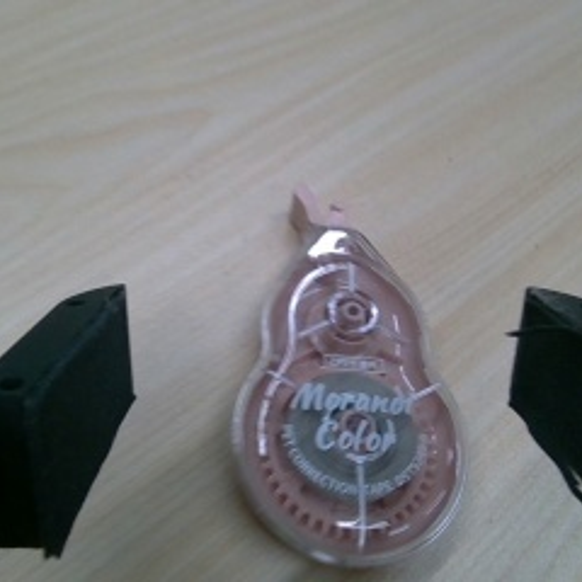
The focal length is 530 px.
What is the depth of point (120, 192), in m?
0.159
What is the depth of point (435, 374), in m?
0.122
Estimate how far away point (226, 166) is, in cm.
16.9
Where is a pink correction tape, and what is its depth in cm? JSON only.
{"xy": [345, 425], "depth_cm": 10.9}
